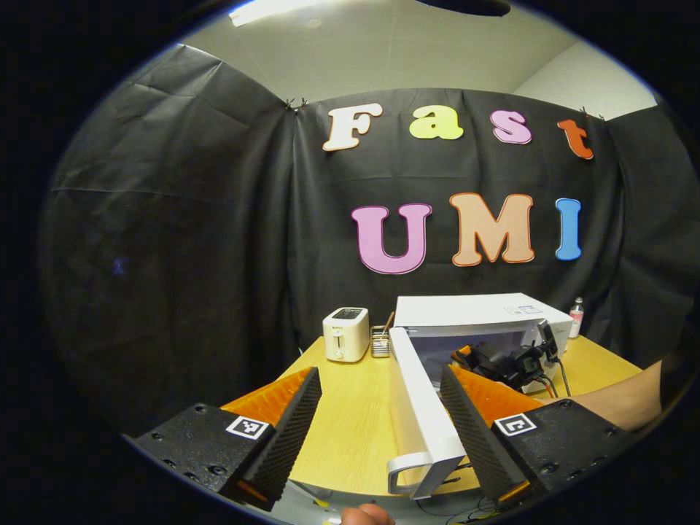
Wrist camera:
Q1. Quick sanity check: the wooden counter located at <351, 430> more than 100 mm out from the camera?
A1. yep

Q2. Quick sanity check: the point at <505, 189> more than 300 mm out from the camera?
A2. yep

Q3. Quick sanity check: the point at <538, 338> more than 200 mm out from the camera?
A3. yep

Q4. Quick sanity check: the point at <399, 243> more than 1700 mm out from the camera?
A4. nope

